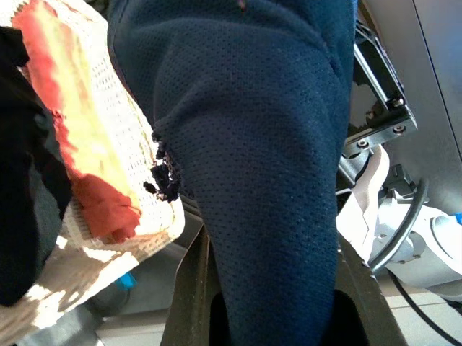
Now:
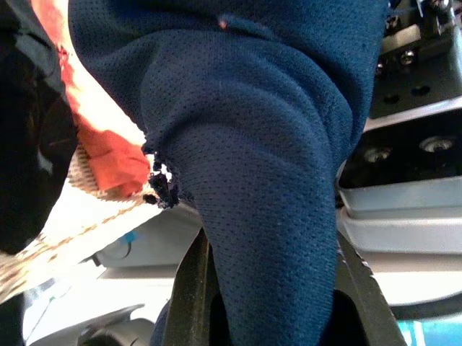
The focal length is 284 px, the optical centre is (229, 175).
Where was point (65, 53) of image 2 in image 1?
[59, 117]
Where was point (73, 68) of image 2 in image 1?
[68, 128]
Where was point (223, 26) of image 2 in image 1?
moved
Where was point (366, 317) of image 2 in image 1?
on the gripper
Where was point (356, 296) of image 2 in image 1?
on the gripper
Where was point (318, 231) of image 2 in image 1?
on the gripper
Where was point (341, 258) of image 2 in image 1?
on the gripper
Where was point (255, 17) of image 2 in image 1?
moved
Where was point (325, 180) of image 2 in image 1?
on the gripper
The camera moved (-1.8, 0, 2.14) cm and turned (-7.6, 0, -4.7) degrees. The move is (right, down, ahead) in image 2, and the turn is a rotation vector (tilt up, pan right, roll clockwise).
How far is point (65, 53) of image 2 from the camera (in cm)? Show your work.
In image 1: (59, 117)
Lens distortion: small
Corrected for the turn = (59, 117) rotated by (7.6, 0, 4.7) degrees = (59, 62)
Shift in y = 62 − 53 = 9 px, too small to triangulate
Estimated depth ≈ 25.8 cm
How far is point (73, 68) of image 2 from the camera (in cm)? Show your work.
In image 1: (68, 128)
Lens distortion: small
Corrected for the turn = (68, 128) rotated by (7.6, 0, 4.7) degrees = (69, 75)
Shift in y = 75 − 68 = 7 px, too small to triangulate
Estimated depth ≈ 26.3 cm
